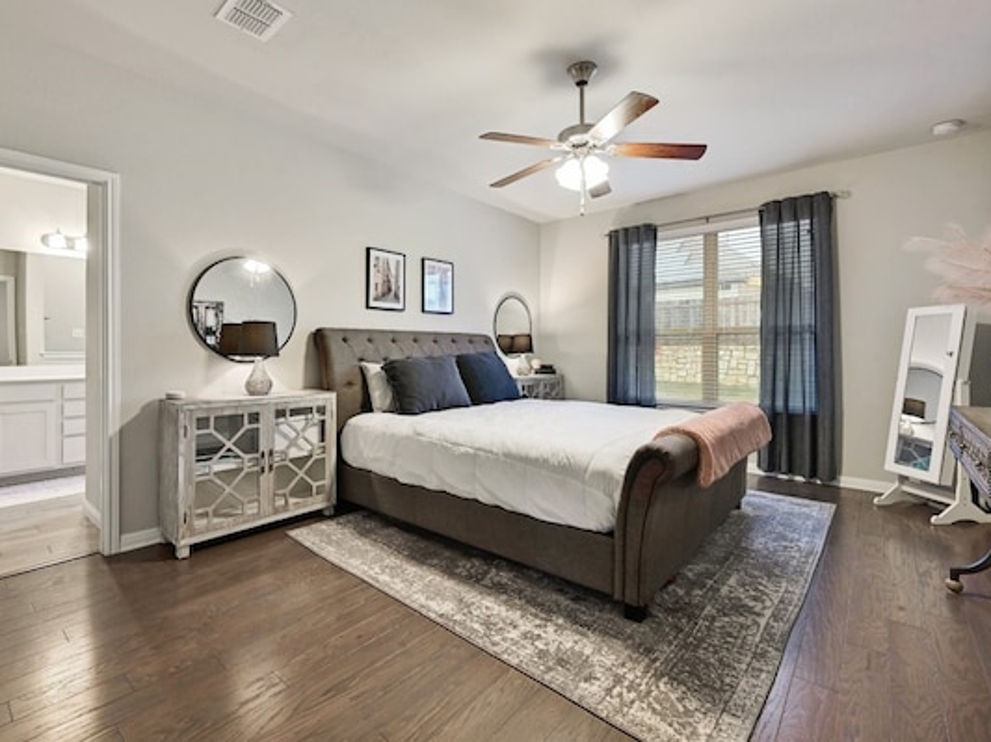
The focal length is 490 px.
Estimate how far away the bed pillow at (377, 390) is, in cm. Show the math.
Edge pixels: (371, 361), (385, 412)
Real size ≈ 38.9 cm
Size in the image = √((385 - 371)² + (412 - 361)²) = 53 px
Depth = focal length × real size / size in the image = 490 × 38.9 / 53 = 359.6 cm
